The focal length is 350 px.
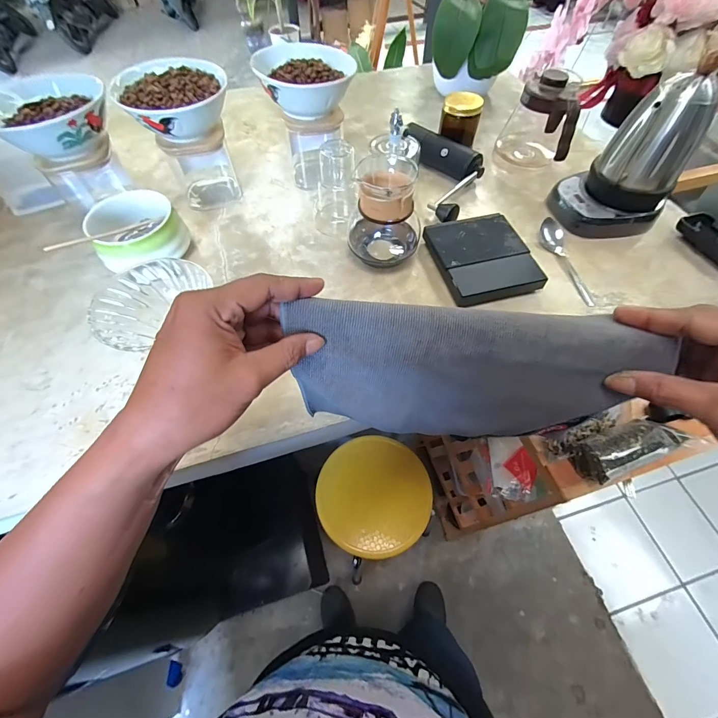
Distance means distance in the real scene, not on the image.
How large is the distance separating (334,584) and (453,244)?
1.22 metres

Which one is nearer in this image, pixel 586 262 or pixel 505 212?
pixel 586 262

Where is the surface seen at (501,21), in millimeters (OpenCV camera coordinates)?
(276, -651, 673)

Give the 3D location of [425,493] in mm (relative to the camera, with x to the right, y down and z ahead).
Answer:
(180, 360, 936)

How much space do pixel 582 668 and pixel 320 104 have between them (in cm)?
171.0

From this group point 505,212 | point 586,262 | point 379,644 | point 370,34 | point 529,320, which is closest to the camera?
point 529,320

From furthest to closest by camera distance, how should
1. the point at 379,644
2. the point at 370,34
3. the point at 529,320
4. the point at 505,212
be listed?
the point at 370,34 → the point at 505,212 → the point at 379,644 → the point at 529,320

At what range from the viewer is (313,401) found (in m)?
0.34

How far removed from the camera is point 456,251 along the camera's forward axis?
0.51 metres

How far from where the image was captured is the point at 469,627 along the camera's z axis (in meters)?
1.18

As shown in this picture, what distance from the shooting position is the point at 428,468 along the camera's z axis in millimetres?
1375

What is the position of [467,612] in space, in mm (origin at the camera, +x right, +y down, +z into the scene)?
(375, 874, 1202)

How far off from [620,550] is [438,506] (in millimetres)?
696

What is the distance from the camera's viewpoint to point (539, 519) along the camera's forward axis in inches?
53.14

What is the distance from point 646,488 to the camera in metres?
1.53

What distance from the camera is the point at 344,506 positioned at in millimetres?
946

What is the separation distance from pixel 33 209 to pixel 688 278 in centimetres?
107.9

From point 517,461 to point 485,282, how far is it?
1.439ft

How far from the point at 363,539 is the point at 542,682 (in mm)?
832

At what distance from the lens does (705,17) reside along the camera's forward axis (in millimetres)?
738

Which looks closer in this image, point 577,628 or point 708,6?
point 708,6

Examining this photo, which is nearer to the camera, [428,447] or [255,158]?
[255,158]

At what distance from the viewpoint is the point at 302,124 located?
558 millimetres
